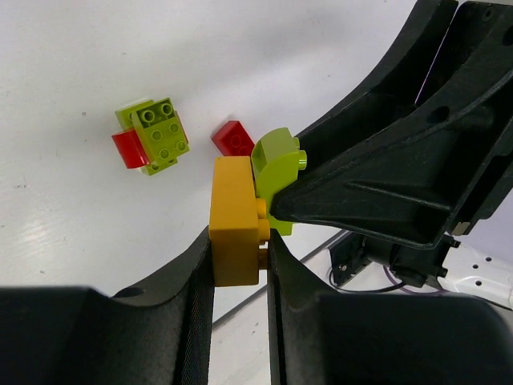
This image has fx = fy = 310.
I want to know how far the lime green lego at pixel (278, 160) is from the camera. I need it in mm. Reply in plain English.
The estimated depth of the lime green lego at pixel (278, 160) from the camera is 140 mm.
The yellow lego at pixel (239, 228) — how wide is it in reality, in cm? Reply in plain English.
Measured across, the yellow lego at pixel (239, 228) comes to 2.3 cm.
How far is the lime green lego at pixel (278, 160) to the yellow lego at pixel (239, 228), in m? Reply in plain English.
Measured in 3D, the distance from the lime green lego at pixel (278, 160) to the yellow lego at pixel (239, 228) is 0.039 m.
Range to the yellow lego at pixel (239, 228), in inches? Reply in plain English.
The depth of the yellow lego at pixel (239, 228) is 4.7 in.
